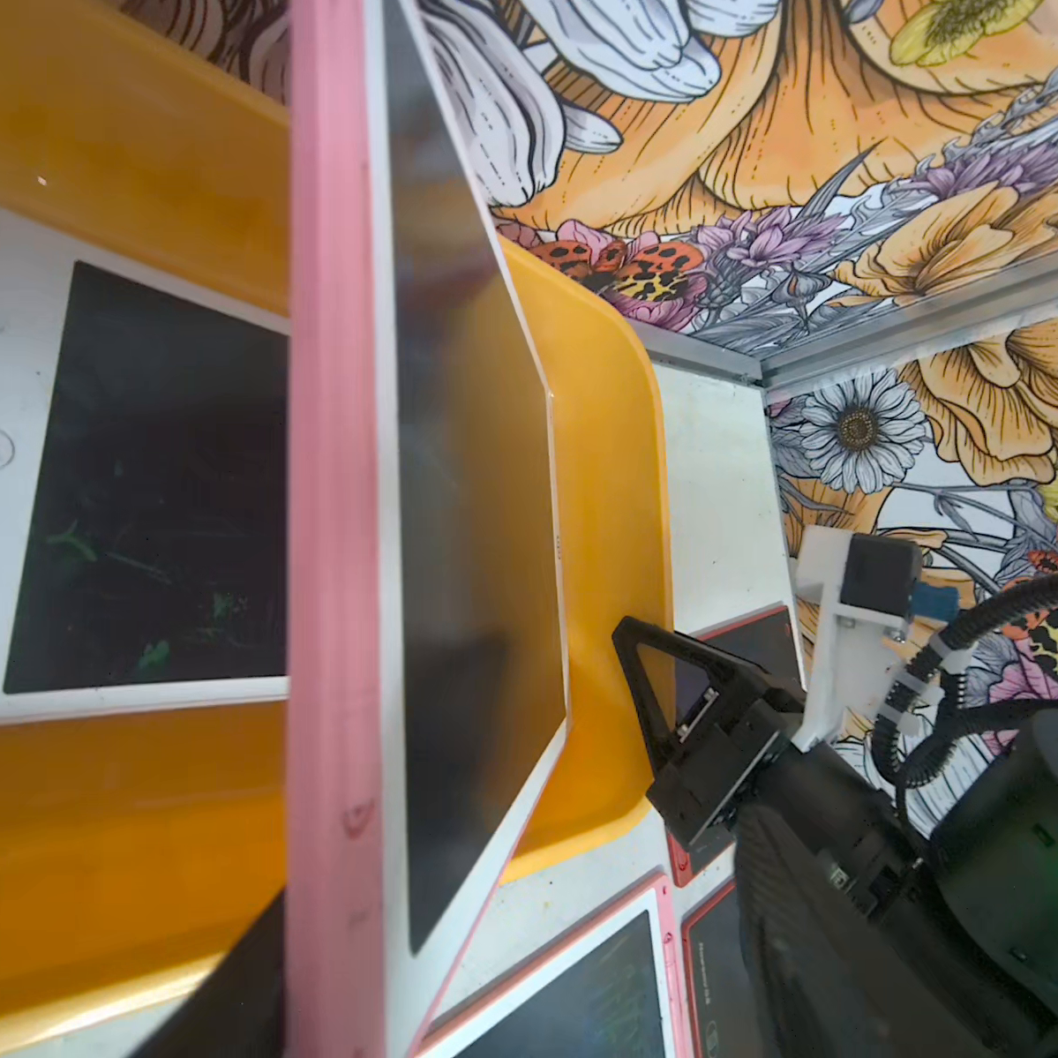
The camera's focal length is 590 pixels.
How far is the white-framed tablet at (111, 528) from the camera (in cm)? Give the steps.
Real size ≈ 15.0 cm
Edge pixels: (71, 716), (166, 273)
Size in pixels = √((166 − 71)² + (716 − 273)²) = 453 px
Distance from the camera = focal length × real size ÷ size in pixels = 590 × 15.0 ÷ 453 = 19.5 cm
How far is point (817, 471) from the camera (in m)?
0.655
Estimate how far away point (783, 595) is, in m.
0.574
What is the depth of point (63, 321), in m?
0.204
